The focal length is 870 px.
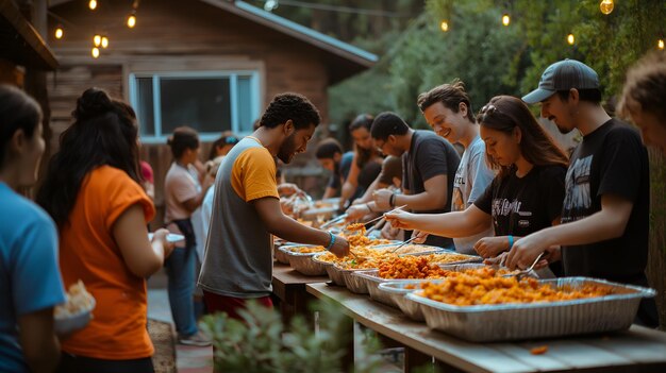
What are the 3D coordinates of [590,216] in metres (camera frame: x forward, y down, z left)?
(3.51, 0.12, -1.04)

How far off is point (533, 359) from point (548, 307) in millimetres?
285

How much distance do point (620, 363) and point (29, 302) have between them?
1879mm

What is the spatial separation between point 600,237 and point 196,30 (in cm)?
1166

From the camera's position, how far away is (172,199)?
933 centimetres

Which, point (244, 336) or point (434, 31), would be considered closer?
point (244, 336)

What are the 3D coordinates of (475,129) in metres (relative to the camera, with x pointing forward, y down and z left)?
(6.00, -0.40, -0.98)

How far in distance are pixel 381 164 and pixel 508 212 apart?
17.1ft

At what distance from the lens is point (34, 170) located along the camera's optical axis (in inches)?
111

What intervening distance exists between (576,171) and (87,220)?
2.09 metres

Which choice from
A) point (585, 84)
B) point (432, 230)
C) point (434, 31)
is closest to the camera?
point (585, 84)

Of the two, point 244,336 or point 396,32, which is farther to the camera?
point 396,32

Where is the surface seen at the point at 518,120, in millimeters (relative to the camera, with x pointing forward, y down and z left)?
(4340, -330, -930)

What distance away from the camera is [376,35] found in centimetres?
3189

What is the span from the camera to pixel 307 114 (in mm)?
4898

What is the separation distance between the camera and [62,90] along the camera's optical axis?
45.1ft

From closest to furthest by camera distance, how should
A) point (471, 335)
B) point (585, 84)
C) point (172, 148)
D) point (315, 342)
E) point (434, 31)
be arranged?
point (315, 342)
point (471, 335)
point (585, 84)
point (172, 148)
point (434, 31)

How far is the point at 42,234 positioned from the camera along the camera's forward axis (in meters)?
2.63

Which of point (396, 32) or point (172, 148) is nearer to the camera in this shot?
point (172, 148)

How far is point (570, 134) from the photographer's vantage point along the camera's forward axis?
8.70 m

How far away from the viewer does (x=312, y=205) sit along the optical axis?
31.1 feet

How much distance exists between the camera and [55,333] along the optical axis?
2848mm

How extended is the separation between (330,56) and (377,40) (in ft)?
52.8
